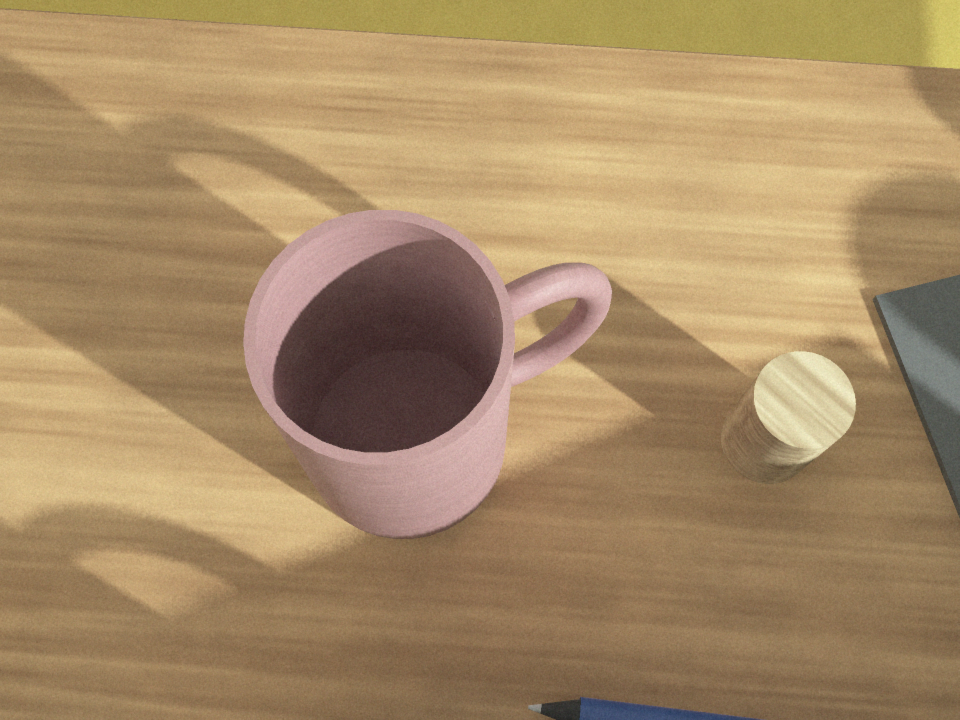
The cylinder at pixel (788, 417) — depth?
13.3 inches
Please report the distance between the lens and the mug at pixel (402, 362).
15.4 inches
How far is the spot at (367, 432) from me, looking through this camera?
15.1 inches
Estimate the camera's range to the spot at (371, 255).
12.4 inches
At what distance from the camera does the spot at (491, 245) appear?
16.1 inches
Estimate how far from the lens the spot at (370, 476) is.
11.3 inches
